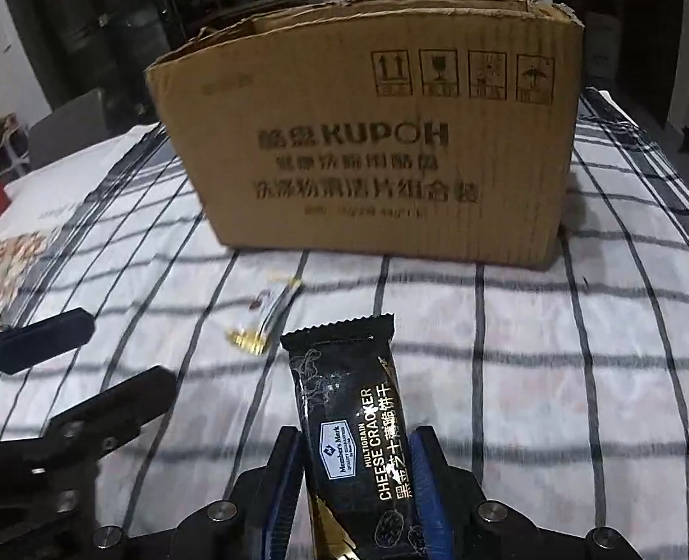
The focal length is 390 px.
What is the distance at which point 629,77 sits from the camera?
7.113 ft

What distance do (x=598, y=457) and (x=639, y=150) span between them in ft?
1.13

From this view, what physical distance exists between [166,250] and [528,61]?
0.989ft

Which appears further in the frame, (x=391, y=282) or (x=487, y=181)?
(x=391, y=282)

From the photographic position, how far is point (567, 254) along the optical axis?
0.23 metres

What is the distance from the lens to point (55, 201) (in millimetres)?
530

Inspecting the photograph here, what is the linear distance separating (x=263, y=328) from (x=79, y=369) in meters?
0.16

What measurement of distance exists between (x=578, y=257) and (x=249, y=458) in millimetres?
234

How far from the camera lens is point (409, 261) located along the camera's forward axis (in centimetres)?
25.3

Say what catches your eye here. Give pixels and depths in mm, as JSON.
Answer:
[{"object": "checked tablecloth", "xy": [606, 403], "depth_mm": 160}, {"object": "wrapper", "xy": [264, 318], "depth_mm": 229}, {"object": "black cheese cracker packet", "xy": [355, 454], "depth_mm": 111}]

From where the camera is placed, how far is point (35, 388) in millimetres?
240

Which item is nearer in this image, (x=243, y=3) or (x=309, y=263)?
(x=309, y=263)

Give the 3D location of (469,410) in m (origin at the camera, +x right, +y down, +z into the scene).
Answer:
(0.060, 0.062, 0.175)

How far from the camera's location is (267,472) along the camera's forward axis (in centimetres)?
9.0

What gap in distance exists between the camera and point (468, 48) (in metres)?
0.14

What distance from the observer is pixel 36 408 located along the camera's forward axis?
0.23m

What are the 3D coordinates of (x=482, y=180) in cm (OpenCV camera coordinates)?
(7.1, -5.3, 19.2)

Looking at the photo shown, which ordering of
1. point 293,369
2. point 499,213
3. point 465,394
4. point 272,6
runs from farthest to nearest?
1. point 272,6
2. point 499,213
3. point 465,394
4. point 293,369
